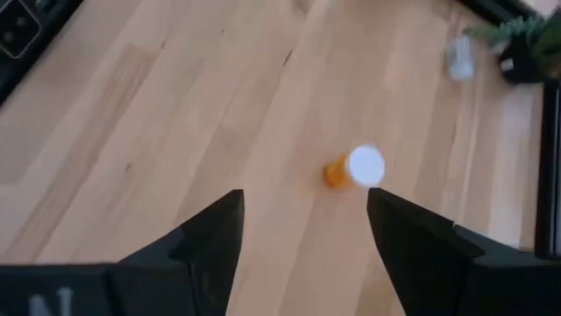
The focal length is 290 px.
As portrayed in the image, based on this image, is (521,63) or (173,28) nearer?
(173,28)

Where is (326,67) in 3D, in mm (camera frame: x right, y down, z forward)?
(64, -124, 396)

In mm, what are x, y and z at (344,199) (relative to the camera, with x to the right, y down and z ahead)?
(81, 56, 362)

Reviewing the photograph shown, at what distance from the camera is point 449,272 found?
64 mm

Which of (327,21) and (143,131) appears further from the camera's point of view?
(327,21)

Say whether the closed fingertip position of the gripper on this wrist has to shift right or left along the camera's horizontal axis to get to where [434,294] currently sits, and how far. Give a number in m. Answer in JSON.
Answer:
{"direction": "right", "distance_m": 0.027}

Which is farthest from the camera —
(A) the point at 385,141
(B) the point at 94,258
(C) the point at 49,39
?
(A) the point at 385,141

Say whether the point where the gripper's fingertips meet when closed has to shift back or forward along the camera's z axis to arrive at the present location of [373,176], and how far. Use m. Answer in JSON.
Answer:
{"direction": "forward", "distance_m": 0.197}

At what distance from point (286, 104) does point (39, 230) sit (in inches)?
11.26

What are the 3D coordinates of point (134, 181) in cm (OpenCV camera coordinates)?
(-15.0, 2.6, 29.1)

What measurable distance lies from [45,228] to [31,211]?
20 millimetres

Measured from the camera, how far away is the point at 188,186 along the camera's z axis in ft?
1.007

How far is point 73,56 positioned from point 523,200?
67.0 cm

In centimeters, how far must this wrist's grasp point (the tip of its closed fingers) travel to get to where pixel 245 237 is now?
22.3

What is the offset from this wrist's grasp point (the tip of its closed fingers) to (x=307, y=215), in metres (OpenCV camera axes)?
(0.022, 0.053, 0.234)

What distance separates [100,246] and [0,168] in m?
0.114

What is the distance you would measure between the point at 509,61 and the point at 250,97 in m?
0.472

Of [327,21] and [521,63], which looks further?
[521,63]

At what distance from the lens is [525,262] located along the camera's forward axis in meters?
0.060

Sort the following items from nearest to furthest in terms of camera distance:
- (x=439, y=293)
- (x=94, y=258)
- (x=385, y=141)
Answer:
(x=439, y=293) → (x=94, y=258) → (x=385, y=141)

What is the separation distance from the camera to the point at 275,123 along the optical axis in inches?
13.96

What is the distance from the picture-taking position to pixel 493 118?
1.592 feet

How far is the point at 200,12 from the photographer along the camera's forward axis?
13.90 inches

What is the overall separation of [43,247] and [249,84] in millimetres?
266

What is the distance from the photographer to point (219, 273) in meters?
0.077

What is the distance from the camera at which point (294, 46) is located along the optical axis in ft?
1.267

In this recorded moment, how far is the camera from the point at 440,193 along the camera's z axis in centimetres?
41.5
